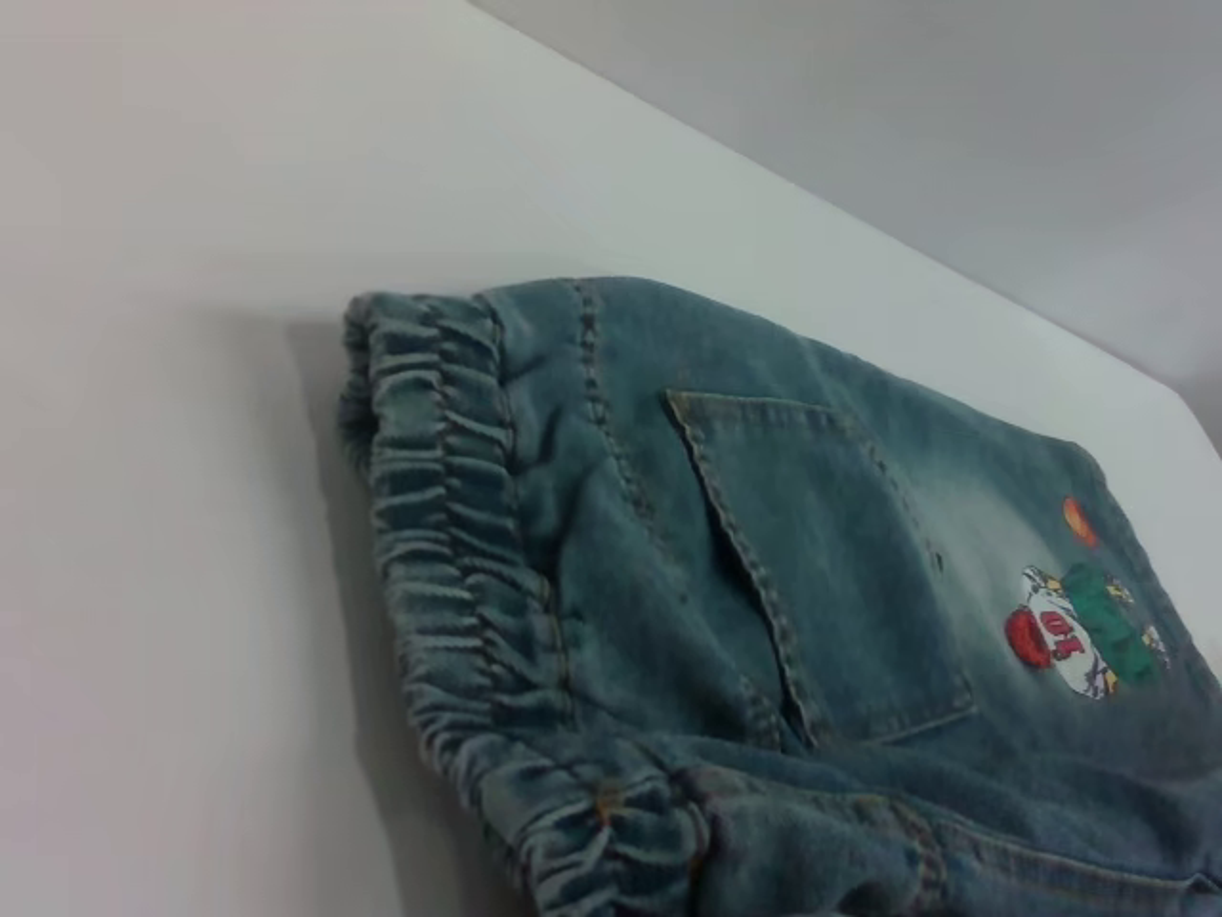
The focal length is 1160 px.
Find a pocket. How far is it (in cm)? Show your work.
Position in the image: (812, 511)
Edges: (774, 399), (900, 735)
Span in pixels = √((900 − 774)² + (735 − 399)²) = 359 px
Physical span ≈ 12.8 cm
Depth = focal length × physical span / span in pixels = 1160 × 12.8 / 359 = 41.4 cm
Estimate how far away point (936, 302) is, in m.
0.66
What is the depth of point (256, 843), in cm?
24.0
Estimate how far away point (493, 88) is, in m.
0.45
